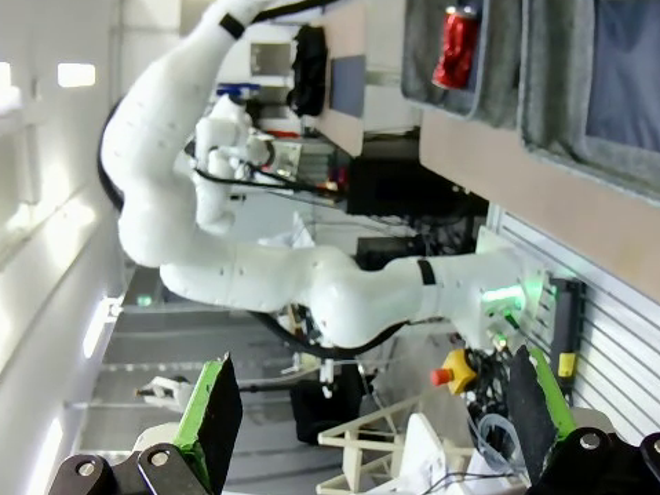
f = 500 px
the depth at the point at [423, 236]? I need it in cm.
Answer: about 285.3 centimeters
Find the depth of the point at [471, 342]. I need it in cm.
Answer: about 94.0 centimeters
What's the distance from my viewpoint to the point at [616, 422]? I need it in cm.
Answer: about 63.8 centimeters
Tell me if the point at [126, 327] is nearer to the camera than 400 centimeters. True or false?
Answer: false
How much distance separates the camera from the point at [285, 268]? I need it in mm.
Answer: about 813 millimeters
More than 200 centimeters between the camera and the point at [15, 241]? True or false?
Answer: true
